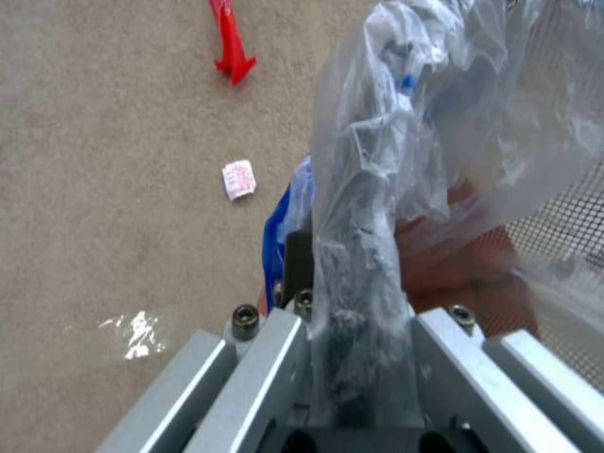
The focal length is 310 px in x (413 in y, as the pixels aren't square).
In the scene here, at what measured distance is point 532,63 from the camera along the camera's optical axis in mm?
144

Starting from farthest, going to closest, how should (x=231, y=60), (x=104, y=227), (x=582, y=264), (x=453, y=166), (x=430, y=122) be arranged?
(x=231, y=60), (x=104, y=227), (x=582, y=264), (x=453, y=166), (x=430, y=122)

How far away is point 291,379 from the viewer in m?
0.09

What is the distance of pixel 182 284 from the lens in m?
0.42

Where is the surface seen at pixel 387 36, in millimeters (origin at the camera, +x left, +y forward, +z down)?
(-31, 113, -52)

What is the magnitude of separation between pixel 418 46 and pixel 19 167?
51.5 cm

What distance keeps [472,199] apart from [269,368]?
143 millimetres

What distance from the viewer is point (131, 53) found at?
0.51 metres

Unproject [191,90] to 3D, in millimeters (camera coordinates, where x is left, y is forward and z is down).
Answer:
(187, 514, -170)

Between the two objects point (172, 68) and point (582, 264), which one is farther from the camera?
point (172, 68)

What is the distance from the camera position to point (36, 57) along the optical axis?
0.46 m

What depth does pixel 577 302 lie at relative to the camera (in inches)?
7.15

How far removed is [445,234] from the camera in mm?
180

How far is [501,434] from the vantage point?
6.1cm

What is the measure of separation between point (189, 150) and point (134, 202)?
0.10 m

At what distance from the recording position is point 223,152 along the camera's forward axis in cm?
49.3

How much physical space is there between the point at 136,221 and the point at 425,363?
0.43 meters

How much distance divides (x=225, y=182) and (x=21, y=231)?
10.21 inches

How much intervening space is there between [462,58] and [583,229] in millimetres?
124

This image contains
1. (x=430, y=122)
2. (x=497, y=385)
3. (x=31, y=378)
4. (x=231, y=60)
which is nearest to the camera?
(x=497, y=385)

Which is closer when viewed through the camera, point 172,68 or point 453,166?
point 453,166

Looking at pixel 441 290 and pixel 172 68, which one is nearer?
pixel 441 290

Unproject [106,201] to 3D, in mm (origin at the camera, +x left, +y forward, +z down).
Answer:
(272, 422, -25)
